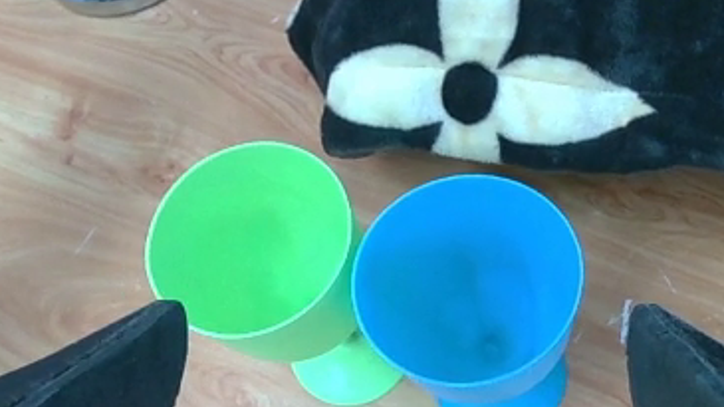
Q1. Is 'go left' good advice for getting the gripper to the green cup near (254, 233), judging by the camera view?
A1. Yes

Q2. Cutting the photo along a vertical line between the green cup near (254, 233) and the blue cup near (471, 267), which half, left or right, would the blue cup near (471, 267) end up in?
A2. Right

